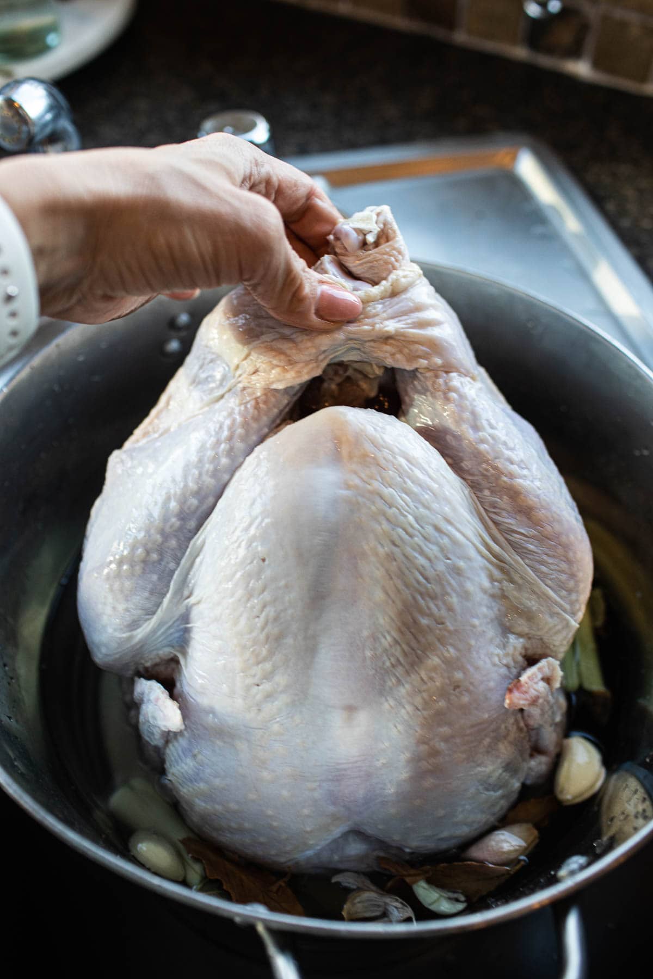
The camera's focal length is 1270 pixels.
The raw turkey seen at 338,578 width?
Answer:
26.7 cm
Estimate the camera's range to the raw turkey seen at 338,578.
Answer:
63.5 cm
